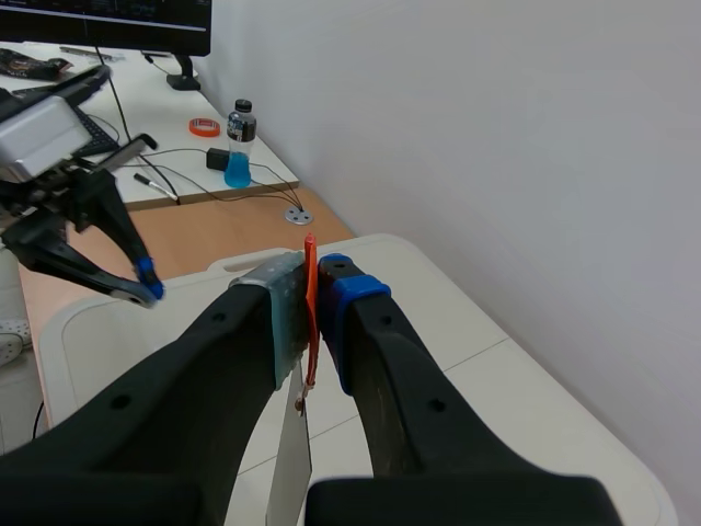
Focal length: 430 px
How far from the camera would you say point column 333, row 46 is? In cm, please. approx. 98.4 centimeters
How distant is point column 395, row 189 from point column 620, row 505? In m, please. approx. 0.665 meters
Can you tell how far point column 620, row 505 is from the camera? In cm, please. approx. 46.6 centimeters
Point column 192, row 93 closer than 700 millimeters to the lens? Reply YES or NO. NO
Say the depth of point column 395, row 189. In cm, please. approx. 93.4 centimeters
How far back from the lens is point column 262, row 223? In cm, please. approx. 104.1 centimeters
